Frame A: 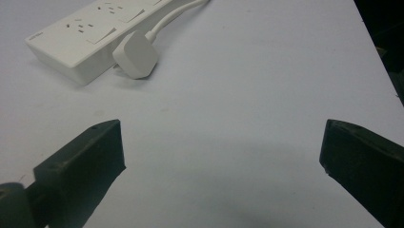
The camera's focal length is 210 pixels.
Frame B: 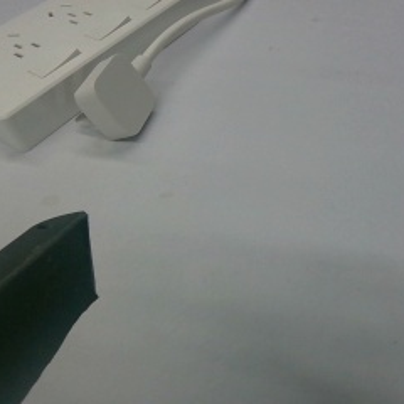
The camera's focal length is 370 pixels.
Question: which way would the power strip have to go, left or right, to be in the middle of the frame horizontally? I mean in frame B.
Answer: right

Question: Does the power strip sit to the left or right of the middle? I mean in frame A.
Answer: left

